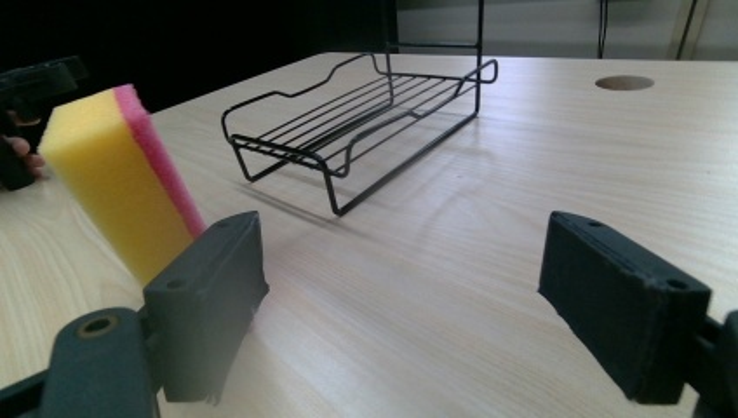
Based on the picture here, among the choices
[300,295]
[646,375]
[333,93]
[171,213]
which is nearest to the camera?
[646,375]

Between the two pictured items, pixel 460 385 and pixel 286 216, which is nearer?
pixel 460 385

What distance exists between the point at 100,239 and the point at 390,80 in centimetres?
30.5

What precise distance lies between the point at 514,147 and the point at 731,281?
161mm

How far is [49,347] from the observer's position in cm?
19.3

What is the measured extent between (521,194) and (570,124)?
11.8 centimetres

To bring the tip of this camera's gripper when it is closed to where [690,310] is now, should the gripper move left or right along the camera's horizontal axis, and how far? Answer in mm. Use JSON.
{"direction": "right", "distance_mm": 44}

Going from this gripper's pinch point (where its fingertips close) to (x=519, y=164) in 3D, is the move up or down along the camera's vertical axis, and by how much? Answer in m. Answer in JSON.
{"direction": "up", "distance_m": 0.038}

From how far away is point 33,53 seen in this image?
67.3cm

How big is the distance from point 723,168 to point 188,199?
0.989 feet

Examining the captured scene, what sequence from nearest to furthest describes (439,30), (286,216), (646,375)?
(646,375), (286,216), (439,30)

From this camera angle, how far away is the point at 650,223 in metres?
0.202

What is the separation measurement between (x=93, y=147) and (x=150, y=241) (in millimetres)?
38

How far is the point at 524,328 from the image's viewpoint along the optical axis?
0.161 m

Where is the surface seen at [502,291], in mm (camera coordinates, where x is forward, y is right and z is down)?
(179, 63, 40)

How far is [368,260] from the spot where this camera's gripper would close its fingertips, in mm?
102

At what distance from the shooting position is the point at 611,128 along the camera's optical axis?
0.299 metres

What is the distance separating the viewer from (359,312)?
182 mm

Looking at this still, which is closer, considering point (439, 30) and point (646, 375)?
point (646, 375)

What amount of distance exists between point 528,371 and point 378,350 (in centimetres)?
6.0

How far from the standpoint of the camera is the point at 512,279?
18.5 cm

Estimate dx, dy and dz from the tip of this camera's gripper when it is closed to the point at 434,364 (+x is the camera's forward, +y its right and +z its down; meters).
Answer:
(0.041, 0.018, 0.057)

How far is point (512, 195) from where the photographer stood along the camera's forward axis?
24.2 centimetres

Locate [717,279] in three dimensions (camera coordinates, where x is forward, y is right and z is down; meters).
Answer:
(0.166, 0.155, 0.031)

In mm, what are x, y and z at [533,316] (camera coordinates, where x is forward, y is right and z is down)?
(166, 73, 47)

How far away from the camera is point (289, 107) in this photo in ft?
1.571
